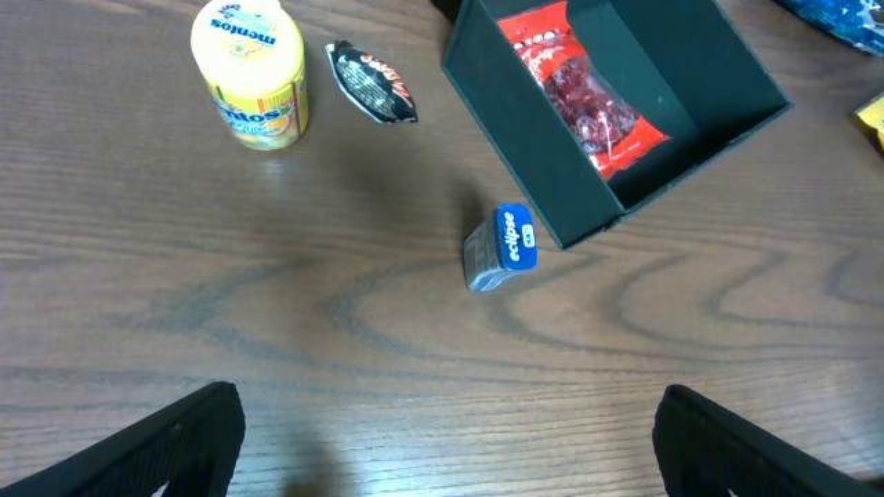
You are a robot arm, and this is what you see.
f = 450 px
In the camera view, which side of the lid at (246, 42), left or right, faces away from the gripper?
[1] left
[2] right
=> [1]
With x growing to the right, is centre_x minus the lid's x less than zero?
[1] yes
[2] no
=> [2]
